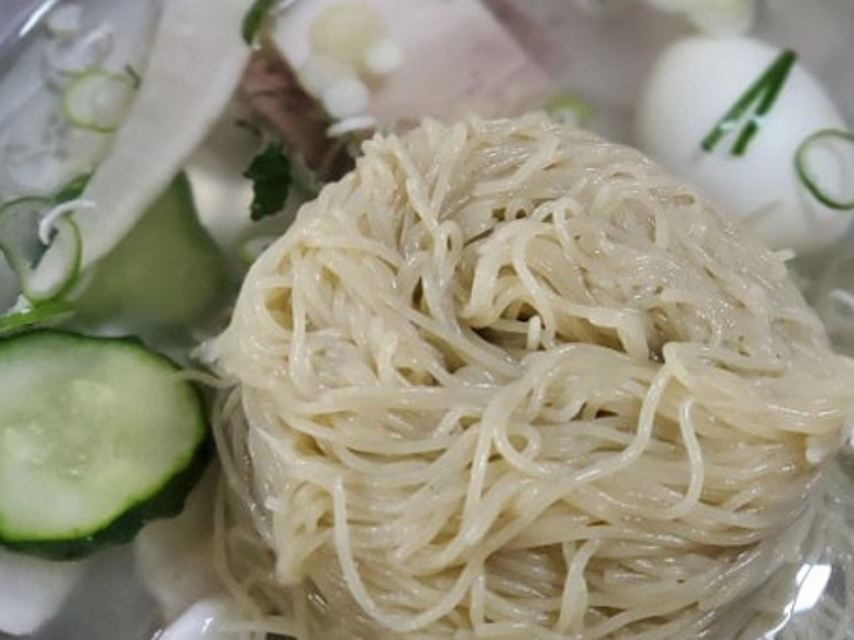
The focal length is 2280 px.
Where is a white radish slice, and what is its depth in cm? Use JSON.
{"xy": [160, 116], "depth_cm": 40.6}
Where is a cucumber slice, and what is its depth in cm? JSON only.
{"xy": [73, 438], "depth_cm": 35.8}
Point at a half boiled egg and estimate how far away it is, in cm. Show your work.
Pixel: (755, 139)
Endpoints: (656, 58), (853, 218)
Size in pixels = √((853 − 656)² + (218 − 58)²) = 254 px
Real size ≈ 4.6 cm
Distance from the camera = focal length × real size / size in pixels = 2280 × 4.6 / 254 = 41.3 cm
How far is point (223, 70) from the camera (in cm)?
41.2
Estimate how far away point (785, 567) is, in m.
0.377
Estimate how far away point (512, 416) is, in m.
0.356
